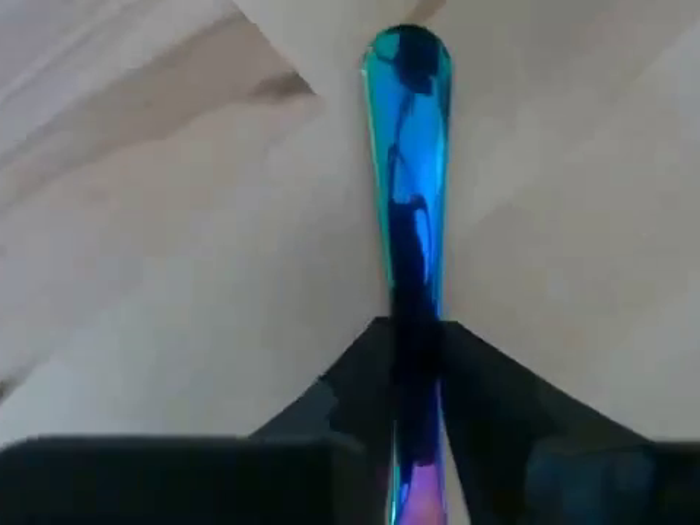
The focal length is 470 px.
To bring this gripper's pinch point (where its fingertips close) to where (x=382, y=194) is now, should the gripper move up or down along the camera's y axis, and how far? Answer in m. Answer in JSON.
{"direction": "up", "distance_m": 0.033}

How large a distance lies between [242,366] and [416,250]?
4.8 cm

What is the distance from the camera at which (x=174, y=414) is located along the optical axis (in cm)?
10.9

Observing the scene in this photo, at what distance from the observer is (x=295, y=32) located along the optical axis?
112 millimetres

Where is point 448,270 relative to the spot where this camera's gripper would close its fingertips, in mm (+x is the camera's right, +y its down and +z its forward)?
(7, -16, 4)

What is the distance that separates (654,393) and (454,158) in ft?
0.253

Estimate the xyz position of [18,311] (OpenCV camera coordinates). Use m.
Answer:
(-0.074, 0.011, 0.108)

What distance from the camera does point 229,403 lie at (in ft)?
0.361

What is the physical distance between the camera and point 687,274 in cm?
11.4

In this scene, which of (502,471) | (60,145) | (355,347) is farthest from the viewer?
(60,145)

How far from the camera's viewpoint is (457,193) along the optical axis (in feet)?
0.370

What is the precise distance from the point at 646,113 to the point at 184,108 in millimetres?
113

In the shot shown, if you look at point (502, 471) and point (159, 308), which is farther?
point (159, 308)

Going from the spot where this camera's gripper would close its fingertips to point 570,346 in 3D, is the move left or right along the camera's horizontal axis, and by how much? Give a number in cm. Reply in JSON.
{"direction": "right", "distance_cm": 3.8}

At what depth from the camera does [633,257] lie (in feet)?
0.374

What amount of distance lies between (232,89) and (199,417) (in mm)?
76

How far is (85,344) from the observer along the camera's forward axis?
10.9cm

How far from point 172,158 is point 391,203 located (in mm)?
51

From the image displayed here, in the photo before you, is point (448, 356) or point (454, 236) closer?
point (448, 356)

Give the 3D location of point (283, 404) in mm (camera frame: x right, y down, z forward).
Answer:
(-15, 33, 111)

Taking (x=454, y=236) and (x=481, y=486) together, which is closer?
(x=481, y=486)

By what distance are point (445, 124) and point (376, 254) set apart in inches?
1.34

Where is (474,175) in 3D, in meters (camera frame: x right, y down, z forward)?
(0.030, -0.021, 0.113)

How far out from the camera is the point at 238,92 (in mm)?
111

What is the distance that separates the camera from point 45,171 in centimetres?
10.9

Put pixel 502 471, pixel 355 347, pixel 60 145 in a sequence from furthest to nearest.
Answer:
pixel 60 145, pixel 355 347, pixel 502 471

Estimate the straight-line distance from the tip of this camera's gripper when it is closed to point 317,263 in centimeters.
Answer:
3.0
